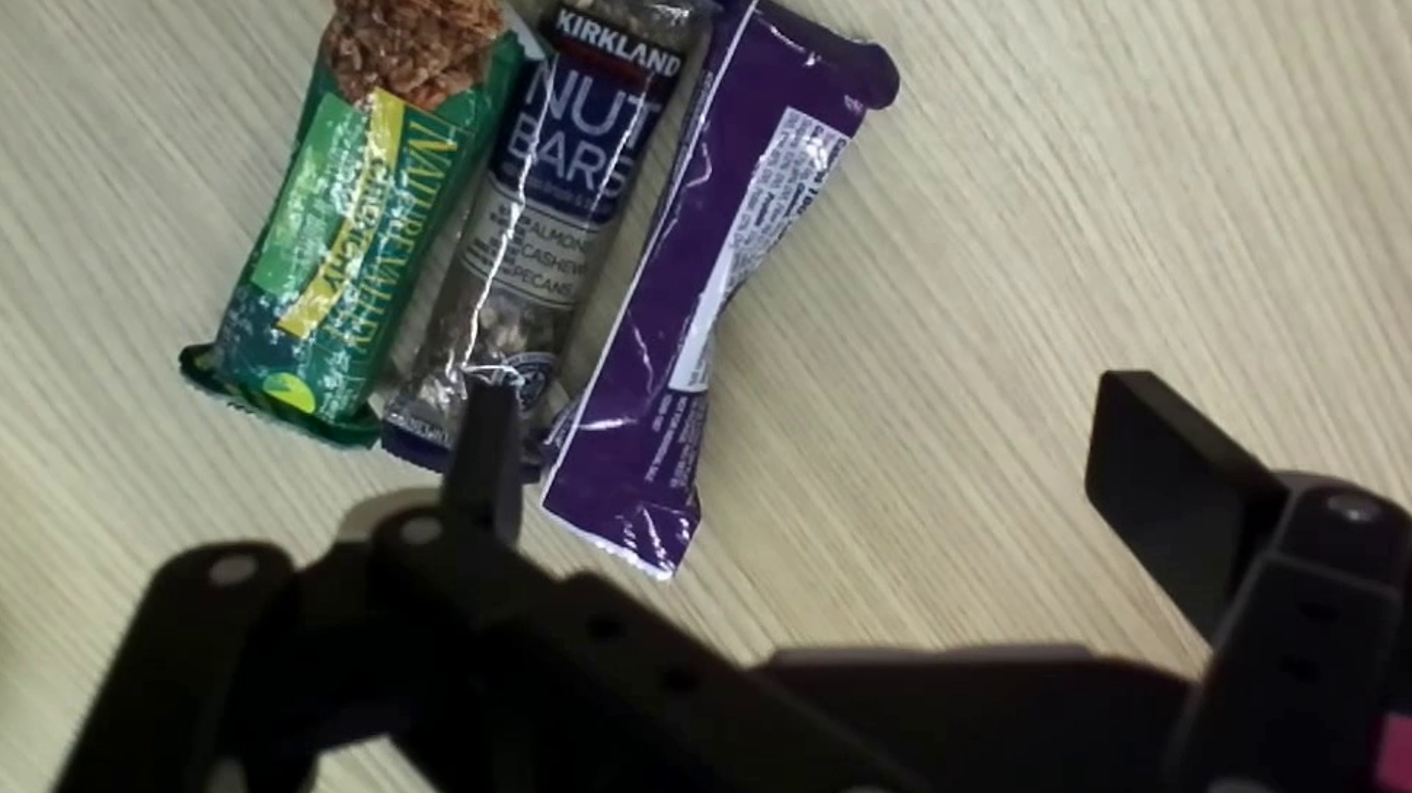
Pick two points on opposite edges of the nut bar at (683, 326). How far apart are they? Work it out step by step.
Real size ≈ 13.9 cm
Edge pixels: (587, 538), (821, 26)
Size in the image = √((821 − 587)² + (538 − 26)²) = 563 px
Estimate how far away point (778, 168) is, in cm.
24.1
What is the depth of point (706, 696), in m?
0.085
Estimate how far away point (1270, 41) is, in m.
0.249
